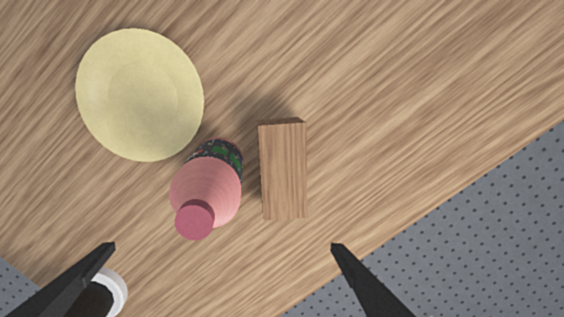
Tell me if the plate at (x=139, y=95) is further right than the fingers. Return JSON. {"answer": false}
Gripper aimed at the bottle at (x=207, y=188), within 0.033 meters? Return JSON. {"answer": true}
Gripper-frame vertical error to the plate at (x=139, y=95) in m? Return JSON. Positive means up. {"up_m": 0.067}
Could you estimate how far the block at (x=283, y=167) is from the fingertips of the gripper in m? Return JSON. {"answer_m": 0.218}
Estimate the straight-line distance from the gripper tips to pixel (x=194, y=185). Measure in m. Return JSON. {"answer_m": 0.117}
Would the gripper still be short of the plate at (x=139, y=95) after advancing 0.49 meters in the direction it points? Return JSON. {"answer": false}
